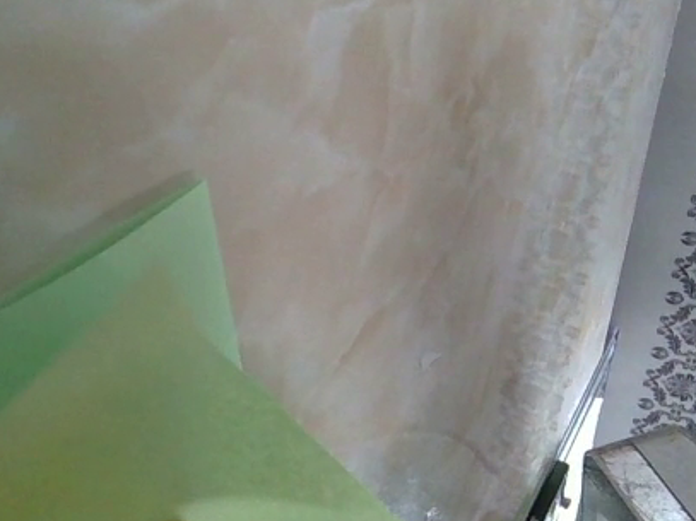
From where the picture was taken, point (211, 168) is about ninety-one millimetres away.
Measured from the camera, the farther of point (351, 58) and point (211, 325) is point (351, 58).
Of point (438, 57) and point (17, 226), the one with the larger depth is point (438, 57).
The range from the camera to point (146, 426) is eighty-two millimetres.
